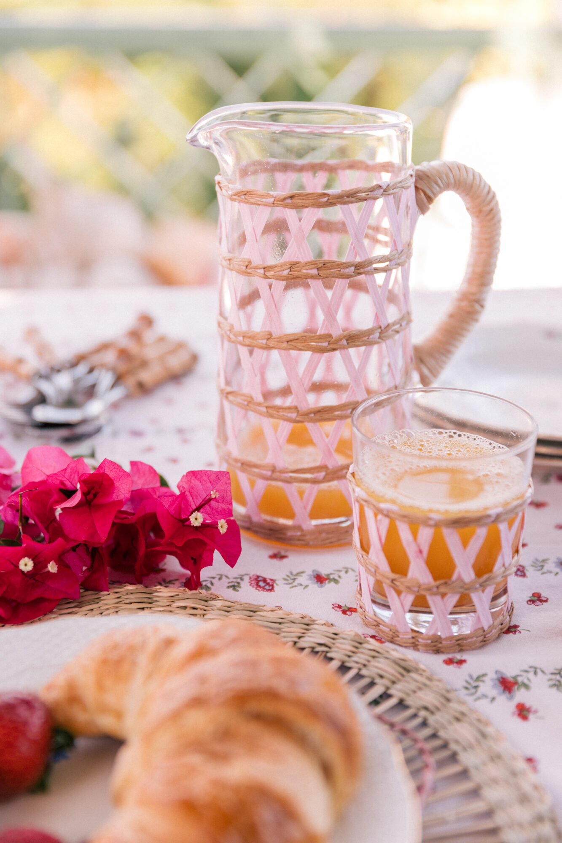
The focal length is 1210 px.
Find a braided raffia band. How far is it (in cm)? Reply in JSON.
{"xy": [311, 195], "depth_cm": 57.6}
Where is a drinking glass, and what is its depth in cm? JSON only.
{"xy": [439, 514], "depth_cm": 53.4}
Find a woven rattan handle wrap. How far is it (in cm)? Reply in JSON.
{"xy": [476, 264], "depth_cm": 66.1}
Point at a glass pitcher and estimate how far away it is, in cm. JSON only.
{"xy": [322, 297], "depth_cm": 59.2}
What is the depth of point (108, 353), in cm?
85.4
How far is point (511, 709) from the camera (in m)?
0.533
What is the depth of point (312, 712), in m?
0.448
